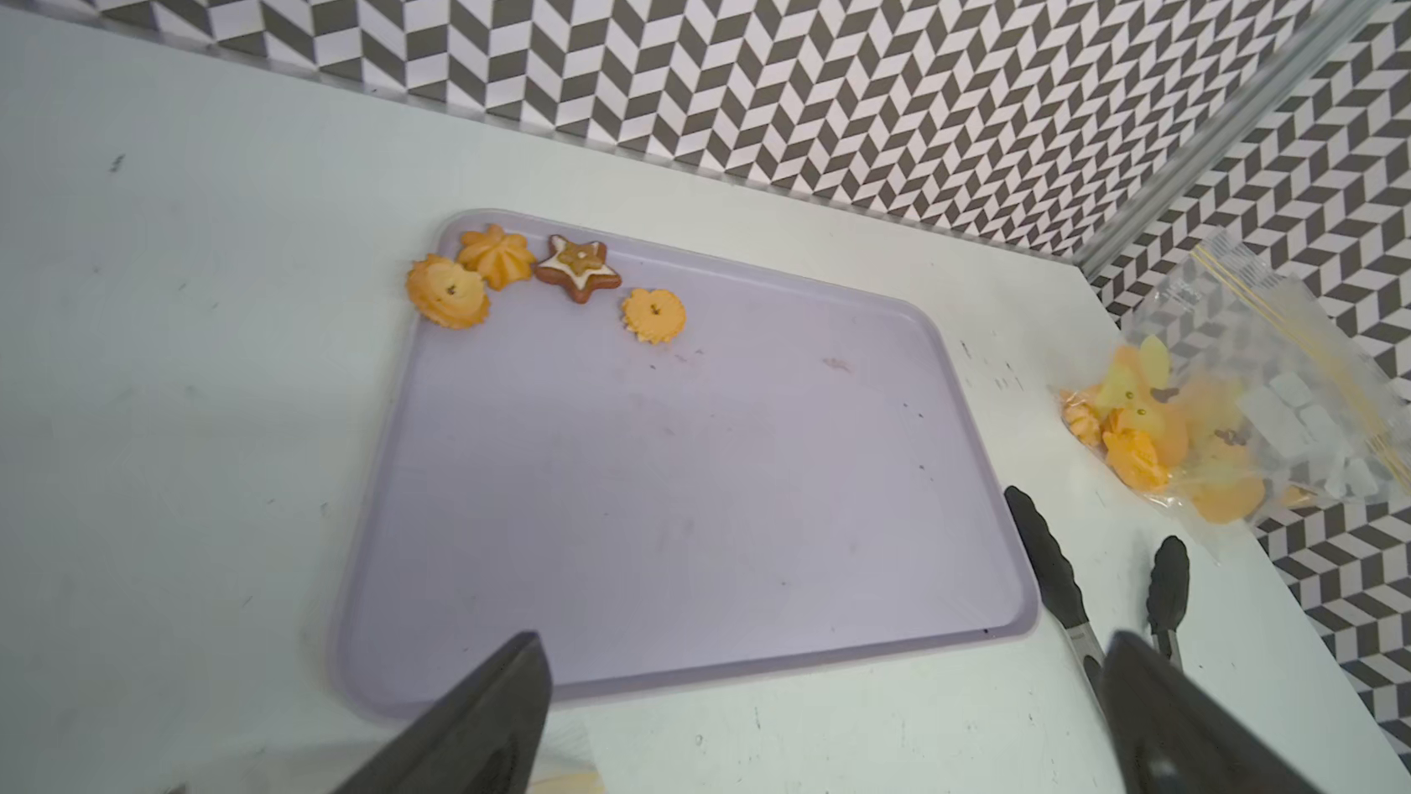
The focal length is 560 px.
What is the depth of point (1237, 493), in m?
0.51
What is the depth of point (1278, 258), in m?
0.64
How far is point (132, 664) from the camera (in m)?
0.20
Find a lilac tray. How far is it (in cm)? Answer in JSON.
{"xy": [718, 504], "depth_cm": 33.5}
